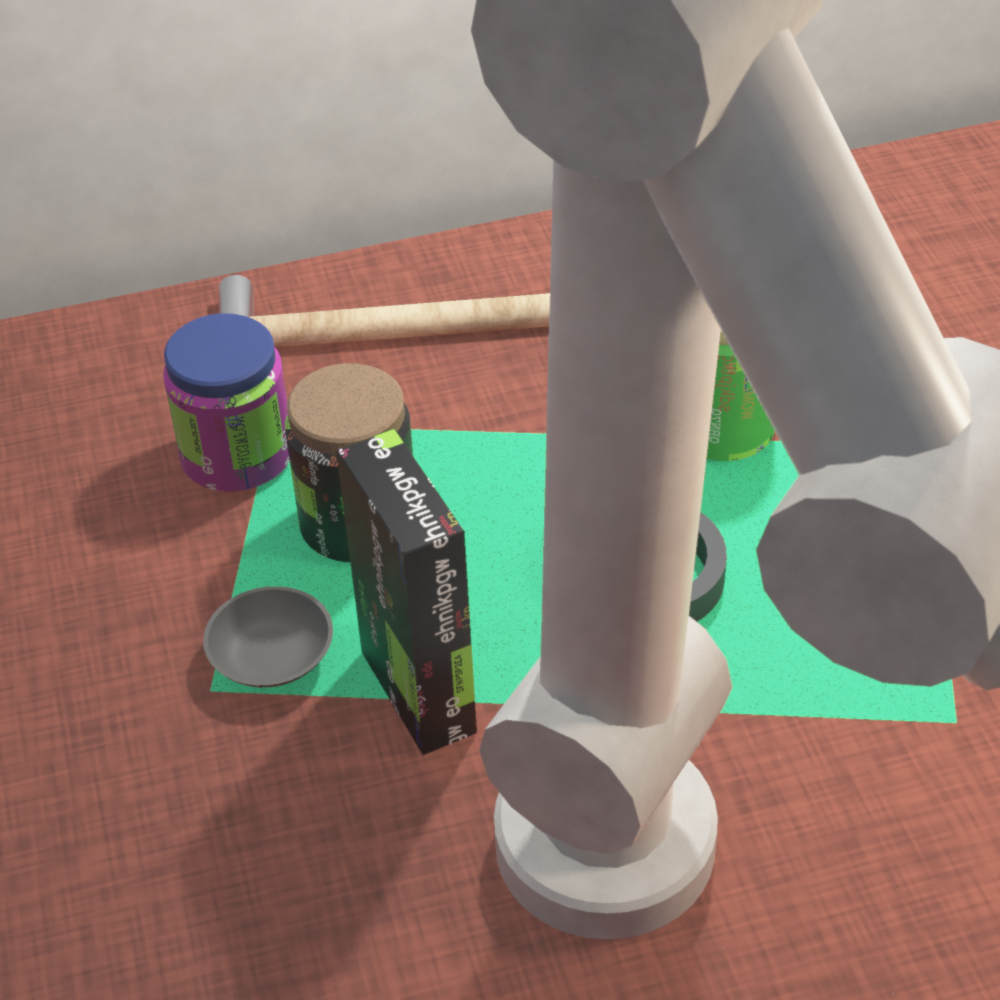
Depth of the box at (409, 589) from the viewer? Answer: 1.1 metres
Depth of the point at (227, 355) from the viewer? Answer: 1.3 metres
Depth of the bowl at (268, 636) from the viewer? Answer: 1.3 metres
Depth of the point at (538, 823) from the viewer? Answer: 1.1 metres
Depth of the jar at (227, 401) from the viewer? Answer: 1.3 metres
Depth of the hammer at (387, 317) from the viewer? Answer: 1.5 metres
So is the point at (545, 908) further from the camera than 2.7 metres, would you say? Answer: no
From the bowl at (268, 636), how far is the box at (409, 589)? Answer: 0.2 metres
